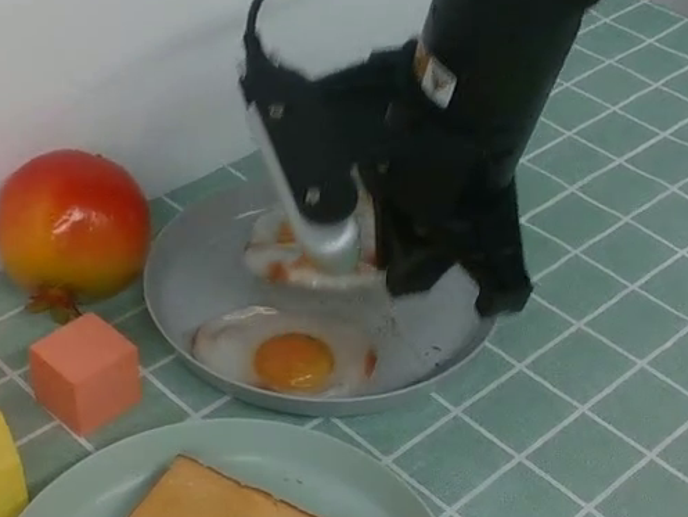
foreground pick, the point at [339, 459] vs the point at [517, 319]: The point at [339, 459]
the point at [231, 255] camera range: 694mm
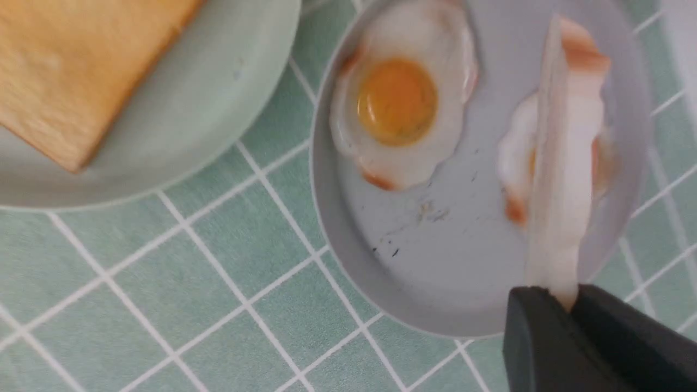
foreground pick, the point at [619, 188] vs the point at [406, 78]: The point at [406, 78]
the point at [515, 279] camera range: 291mm
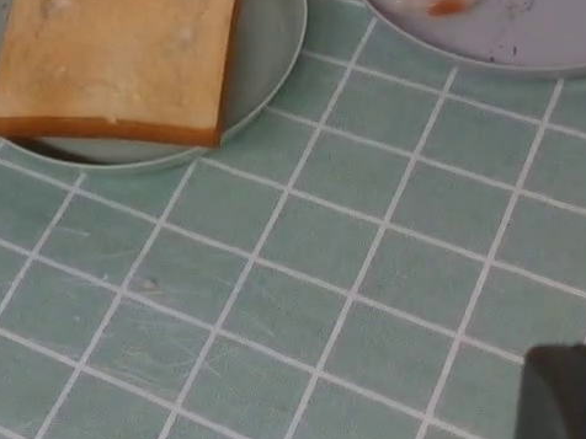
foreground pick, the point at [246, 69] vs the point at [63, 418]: The point at [63, 418]
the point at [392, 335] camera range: 494mm
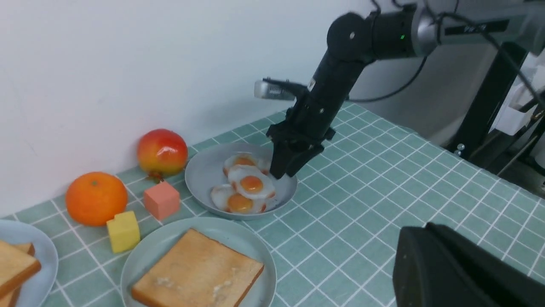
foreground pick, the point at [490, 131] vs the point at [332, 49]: The point at [332, 49]
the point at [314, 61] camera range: 888mm
